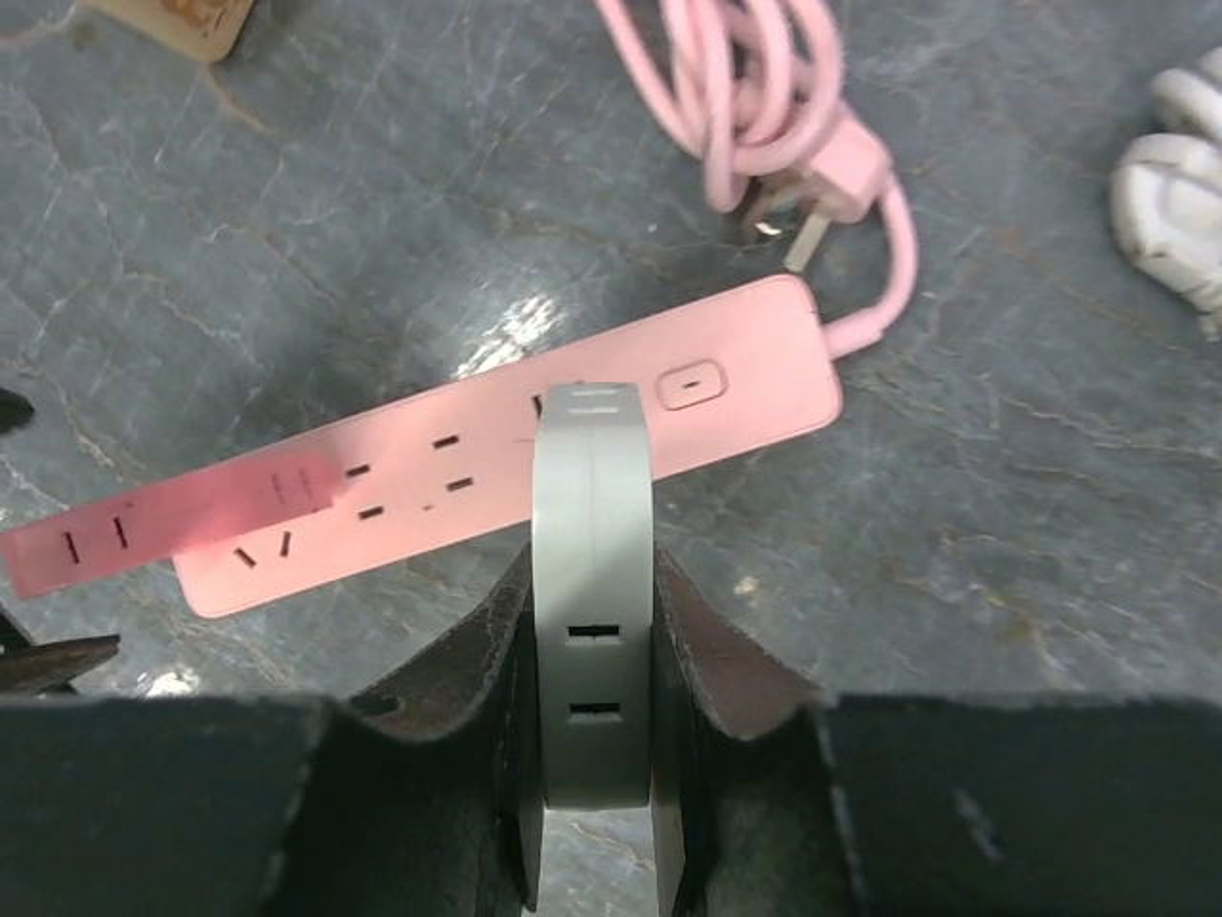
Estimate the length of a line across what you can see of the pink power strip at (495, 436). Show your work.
Real size ~ 4.3 cm
Opposite edges: (476, 376), (522, 520)
Apparent size = sqrt((522 - 476)**2 + (520 - 376)**2) = 151 px
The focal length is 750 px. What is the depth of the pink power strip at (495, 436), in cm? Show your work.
Depth = focal length * real size / apparent size = 750 * 4.3 / 151 = 21.4 cm
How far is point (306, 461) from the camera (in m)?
0.195
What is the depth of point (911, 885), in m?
0.031
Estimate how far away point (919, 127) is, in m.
0.224
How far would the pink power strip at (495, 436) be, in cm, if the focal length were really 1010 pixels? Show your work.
Depth = focal length * real size / apparent size = 1010 * 4.3 / 151 = 28.8 cm
